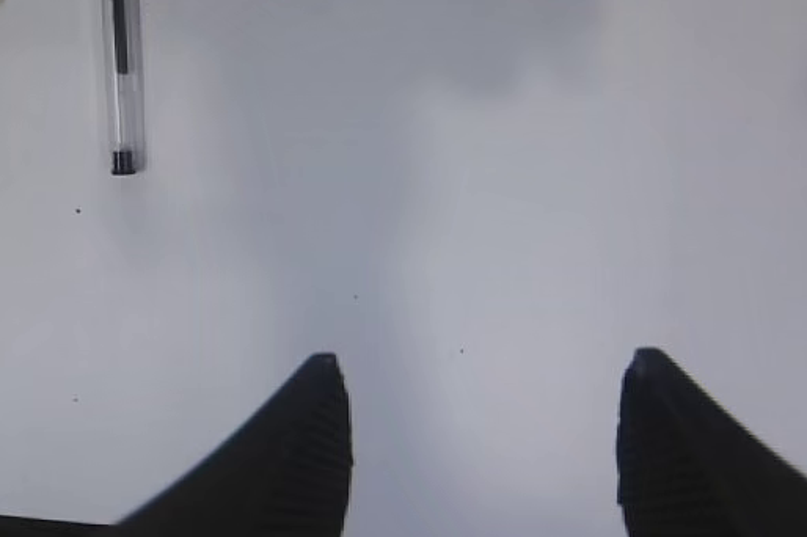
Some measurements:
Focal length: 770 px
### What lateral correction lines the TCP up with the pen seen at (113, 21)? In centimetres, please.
left by 13

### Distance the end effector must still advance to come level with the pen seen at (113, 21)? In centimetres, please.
19

